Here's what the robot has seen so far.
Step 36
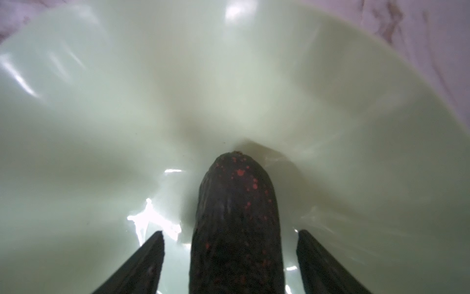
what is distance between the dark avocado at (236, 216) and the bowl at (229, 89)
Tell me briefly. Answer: Estimated: 5.5 cm.
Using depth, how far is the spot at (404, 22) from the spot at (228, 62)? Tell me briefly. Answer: Roughly 13.1 cm in a straight line.
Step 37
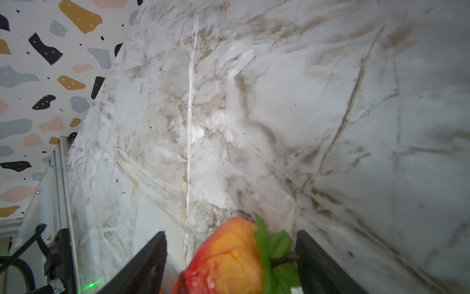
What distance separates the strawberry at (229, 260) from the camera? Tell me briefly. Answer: Looks like 8.3 cm.
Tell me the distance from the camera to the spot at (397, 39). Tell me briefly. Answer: It's roughly 9.4 cm from the lens.
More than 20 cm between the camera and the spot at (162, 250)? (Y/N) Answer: N.
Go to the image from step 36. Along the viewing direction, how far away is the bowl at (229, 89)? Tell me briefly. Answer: That's 7.6 cm.
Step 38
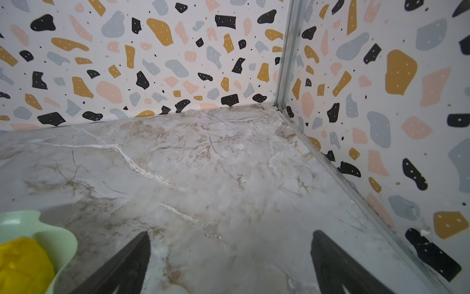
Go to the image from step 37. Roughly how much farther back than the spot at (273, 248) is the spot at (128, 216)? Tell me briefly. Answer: The spot at (128, 216) is farther by 10.7 cm.
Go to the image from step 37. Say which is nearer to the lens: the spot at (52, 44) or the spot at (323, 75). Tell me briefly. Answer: Pretty sure it's the spot at (323, 75).
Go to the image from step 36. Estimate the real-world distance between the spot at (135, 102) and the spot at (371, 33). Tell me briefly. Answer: Just about 15.1 cm.
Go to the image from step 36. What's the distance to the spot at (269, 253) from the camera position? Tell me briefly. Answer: Around 7.3 cm.
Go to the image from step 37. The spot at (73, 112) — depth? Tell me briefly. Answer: Around 37.5 cm.
